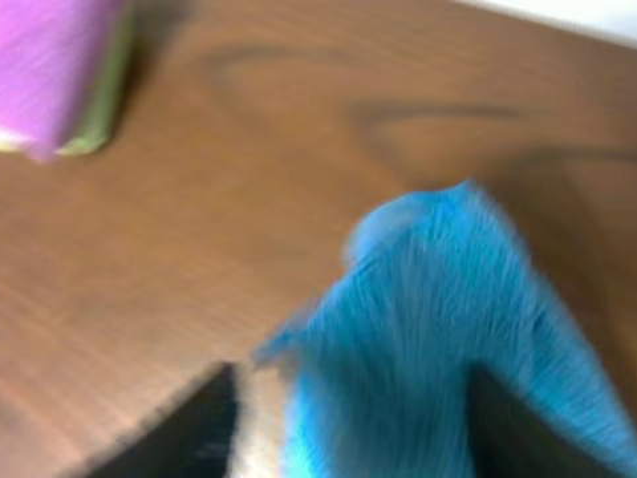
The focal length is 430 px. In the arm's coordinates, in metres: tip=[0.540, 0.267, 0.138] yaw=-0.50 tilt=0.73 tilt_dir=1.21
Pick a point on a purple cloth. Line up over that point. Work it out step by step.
Purple cloth: pixel (11, 48)
Going straight down, the gripper lands at: (378, 380)
Offset right in the image ≈ -0.200 m
Offset up in the image ≈ 0.177 m
Image right, in the arm's axes = (cos(yaw), sin(yaw)) = (cos(-0.50), sin(-0.50)) = (0.878, -0.479)
Image up, in the arm's axes = (-sin(yaw), cos(yaw)) = (0.479, 0.878)
Move = offset right × image right + offset up × image up = -0.200 × (0.878, -0.479) + 0.177 × (0.479, 0.878) = (-0.091, 0.251) m
New position = tip + move = (0.540, 0.267) + (-0.091, 0.251) = (0.449, 0.518) m
Distance to move = √((-0.091)² + 0.251²) = 0.267 m
Lined up before the move (within 0.02 m)? 0.267 ≥ 0.02, so no
